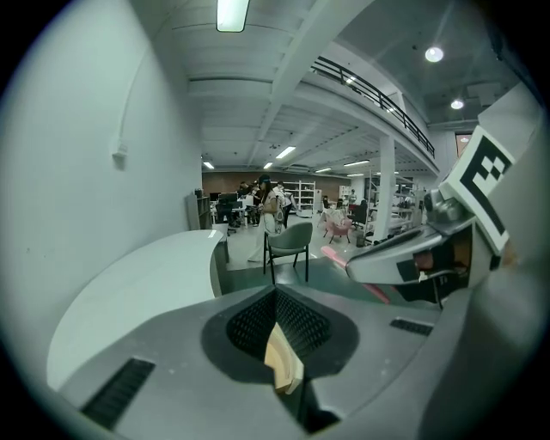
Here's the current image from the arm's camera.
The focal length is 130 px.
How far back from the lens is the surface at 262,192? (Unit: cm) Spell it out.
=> Two hundred nineteen centimetres.
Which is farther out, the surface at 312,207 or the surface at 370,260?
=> The surface at 312,207.
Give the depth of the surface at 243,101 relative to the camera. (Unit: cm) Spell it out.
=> One hundred sixty-eight centimetres.
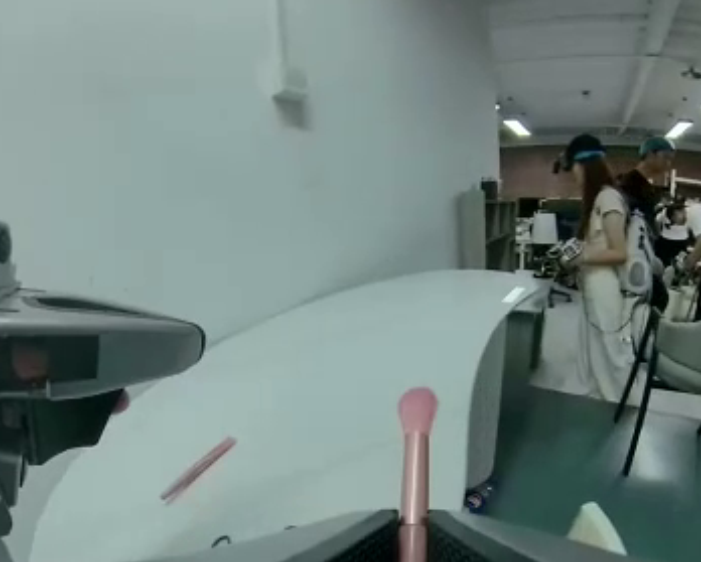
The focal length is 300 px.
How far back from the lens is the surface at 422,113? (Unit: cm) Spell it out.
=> One hundred twenty-nine centimetres.
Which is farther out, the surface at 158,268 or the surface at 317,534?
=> The surface at 158,268.
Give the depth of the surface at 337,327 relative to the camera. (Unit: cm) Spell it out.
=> Sixty-four centimetres.
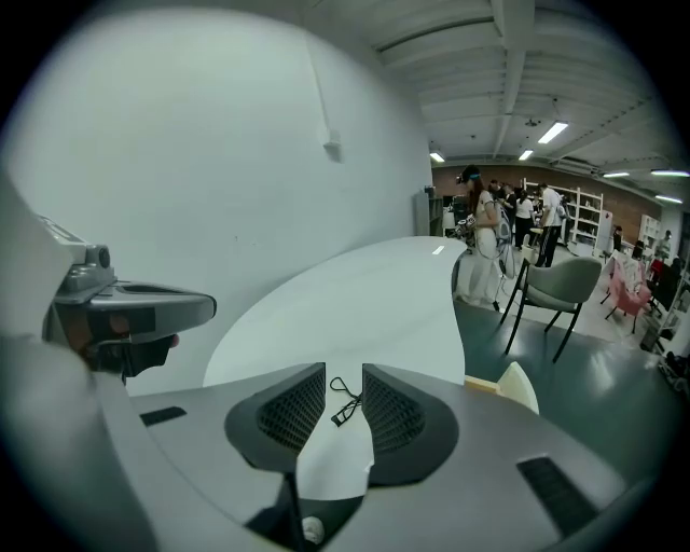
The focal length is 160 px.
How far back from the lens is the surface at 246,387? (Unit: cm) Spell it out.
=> Six centimetres.
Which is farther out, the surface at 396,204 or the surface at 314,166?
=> The surface at 396,204.
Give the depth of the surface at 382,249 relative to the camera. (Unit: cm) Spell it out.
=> Eighty-one centimetres.
